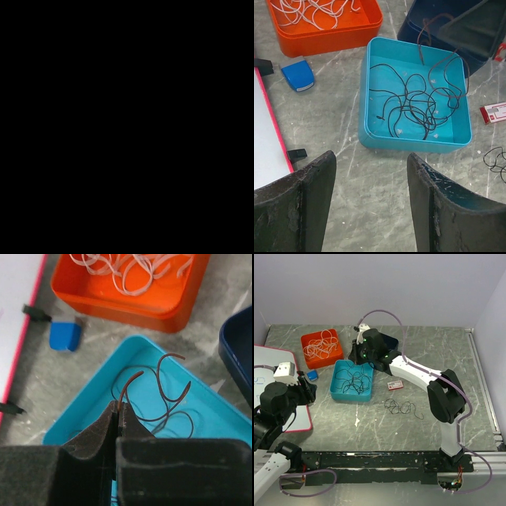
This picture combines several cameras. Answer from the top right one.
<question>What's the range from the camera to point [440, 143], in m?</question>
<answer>Roughly 0.360 m from the viewpoint.</answer>
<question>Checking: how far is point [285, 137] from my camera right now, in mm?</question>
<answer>Around 353 mm.</answer>
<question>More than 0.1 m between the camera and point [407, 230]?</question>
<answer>Yes</answer>
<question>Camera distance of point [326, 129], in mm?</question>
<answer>Somewhere near 374 mm.</answer>
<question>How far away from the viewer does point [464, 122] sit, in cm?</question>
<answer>Looks like 39.9 cm.</answer>
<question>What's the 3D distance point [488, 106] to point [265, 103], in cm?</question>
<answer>About 41.5 cm.</answer>
